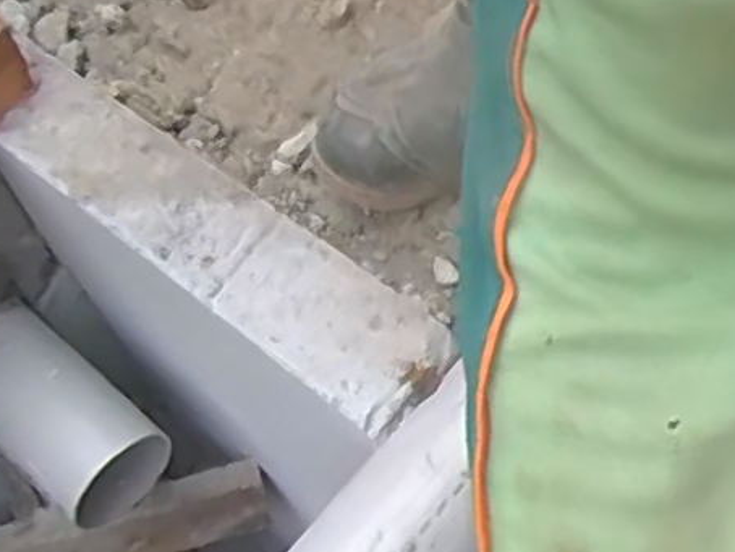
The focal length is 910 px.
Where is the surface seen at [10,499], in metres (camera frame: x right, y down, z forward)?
(-0.312, 0.195, 0.829)

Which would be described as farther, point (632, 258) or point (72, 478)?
point (72, 478)

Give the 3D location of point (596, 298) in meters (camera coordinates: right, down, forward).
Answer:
(0.053, 0.005, 0.209)

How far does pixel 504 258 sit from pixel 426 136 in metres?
0.305

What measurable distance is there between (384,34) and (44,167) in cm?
23.7

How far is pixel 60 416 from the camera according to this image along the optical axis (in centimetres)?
66.5

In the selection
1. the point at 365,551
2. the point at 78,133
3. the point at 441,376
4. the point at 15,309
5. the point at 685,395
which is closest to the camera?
the point at 685,395

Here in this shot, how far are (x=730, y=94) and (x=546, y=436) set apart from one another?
8.7 centimetres

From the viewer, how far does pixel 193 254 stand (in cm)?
54.2

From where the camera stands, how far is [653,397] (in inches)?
8.12

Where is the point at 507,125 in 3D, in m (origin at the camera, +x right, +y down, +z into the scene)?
(0.034, -0.036, 0.218)

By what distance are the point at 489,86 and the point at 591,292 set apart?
5.6 centimetres

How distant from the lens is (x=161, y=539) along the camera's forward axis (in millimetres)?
807

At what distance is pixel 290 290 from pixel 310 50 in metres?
0.182

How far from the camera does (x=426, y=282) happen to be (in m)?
0.520

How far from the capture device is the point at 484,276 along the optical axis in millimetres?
222

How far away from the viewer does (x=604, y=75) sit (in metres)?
0.190

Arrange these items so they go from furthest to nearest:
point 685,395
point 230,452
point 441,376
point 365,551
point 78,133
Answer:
1. point 230,452
2. point 78,133
3. point 441,376
4. point 365,551
5. point 685,395

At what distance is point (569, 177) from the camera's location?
0.688 feet

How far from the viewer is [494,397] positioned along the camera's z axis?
0.217 meters

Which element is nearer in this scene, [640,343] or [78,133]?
[640,343]

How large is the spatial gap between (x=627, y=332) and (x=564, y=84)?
5.8 cm

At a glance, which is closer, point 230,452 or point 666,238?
point 666,238
